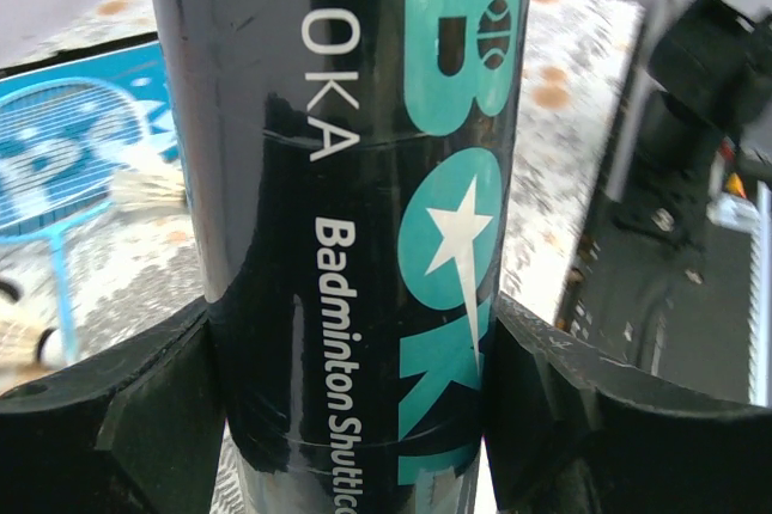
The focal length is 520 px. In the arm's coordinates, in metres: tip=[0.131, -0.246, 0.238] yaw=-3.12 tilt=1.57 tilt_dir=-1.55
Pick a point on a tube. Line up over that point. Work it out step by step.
Tube: pixel (350, 178)
Going straight down, the gripper lands at: (382, 487)
Offset right in the image: about 0.002 m
Offset up in the image: about -0.029 m (measured in the arm's xy plane; from this camera angle, the point appears above the landing spot)
Image right, in the arm's axes = (cos(yaw), sin(yaw)) = (cos(-3.12), sin(-3.12)) = (-1.000, -0.022)
Image up, in the arm's axes = (-sin(yaw), cos(yaw)) = (0.022, -1.000)
Move = offset right * image right + offset up * image up = 0.002 * (-1.000, -0.022) + (-0.029) * (0.022, -1.000) = (-0.003, 0.029) m
New position = tip + move = (0.131, -0.246) + (-0.003, 0.029) = (0.128, -0.217) m
Length of the move = sqrt((-0.003)^2 + 0.029^2) = 0.029 m
Lined up before moving (within 0.02 m)? 0.029 >= 0.02, so no
